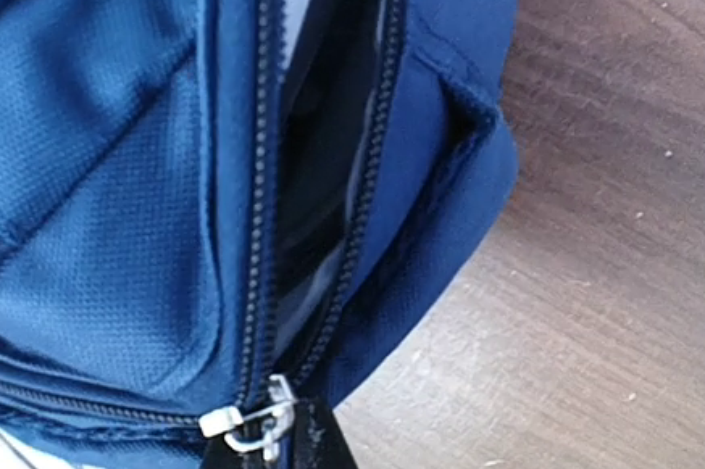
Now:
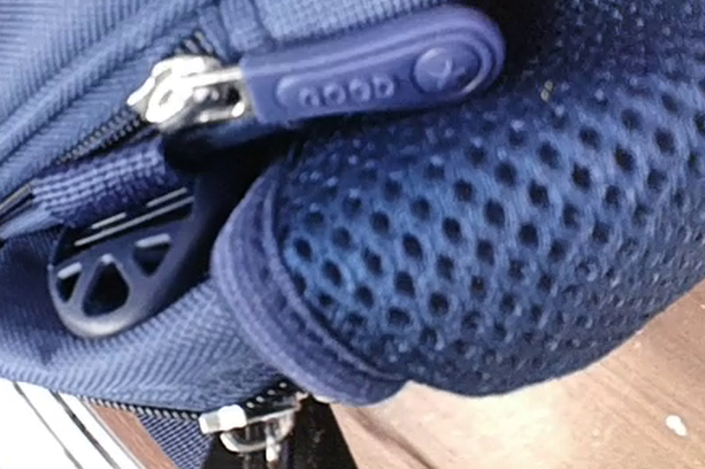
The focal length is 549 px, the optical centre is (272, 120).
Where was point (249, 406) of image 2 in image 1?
moved
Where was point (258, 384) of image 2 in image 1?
moved
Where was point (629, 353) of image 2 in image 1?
hidden
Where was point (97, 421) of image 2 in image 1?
out of view
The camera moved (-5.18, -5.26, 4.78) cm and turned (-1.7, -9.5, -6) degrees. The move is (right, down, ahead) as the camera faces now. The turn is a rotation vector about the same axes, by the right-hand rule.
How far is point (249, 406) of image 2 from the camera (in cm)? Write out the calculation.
Same point in image 1: it moved, so can't triangulate
Depth ≈ 7.5 cm
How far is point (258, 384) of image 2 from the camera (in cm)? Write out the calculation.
Same point in image 1: it moved, so can't triangulate
Depth ≈ 7.0 cm
